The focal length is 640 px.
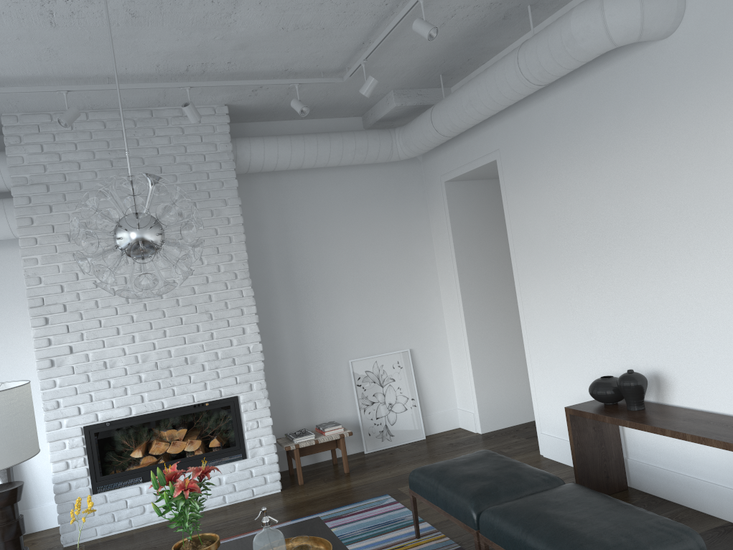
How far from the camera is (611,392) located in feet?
12.9

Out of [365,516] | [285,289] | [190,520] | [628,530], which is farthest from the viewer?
[285,289]

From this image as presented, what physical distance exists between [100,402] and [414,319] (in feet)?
9.79

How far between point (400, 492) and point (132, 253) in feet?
10.1

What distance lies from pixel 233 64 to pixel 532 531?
346 cm

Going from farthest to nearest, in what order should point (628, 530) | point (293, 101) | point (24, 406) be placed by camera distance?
point (293, 101) → point (628, 530) → point (24, 406)

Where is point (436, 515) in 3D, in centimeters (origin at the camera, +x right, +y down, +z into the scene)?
(46, 160, 424)

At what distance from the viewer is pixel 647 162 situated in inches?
147

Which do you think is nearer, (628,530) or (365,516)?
(628,530)

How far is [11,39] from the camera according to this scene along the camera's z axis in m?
3.54

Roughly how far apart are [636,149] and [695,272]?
0.81 meters

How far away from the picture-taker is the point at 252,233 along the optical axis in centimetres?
586

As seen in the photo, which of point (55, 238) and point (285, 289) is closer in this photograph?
point (55, 238)

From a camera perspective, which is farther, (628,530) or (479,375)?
(479,375)

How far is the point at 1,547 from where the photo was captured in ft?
14.1

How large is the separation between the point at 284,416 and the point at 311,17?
3.52m

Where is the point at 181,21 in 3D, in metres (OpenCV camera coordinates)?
(-1.05, -1.44, 3.62)

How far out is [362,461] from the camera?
5766 mm

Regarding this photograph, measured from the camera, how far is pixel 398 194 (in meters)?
6.38

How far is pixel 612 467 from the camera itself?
417 cm

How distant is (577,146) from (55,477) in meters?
4.39

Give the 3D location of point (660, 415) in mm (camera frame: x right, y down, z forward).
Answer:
(1663, 793, 3599)

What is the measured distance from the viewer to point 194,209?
279cm
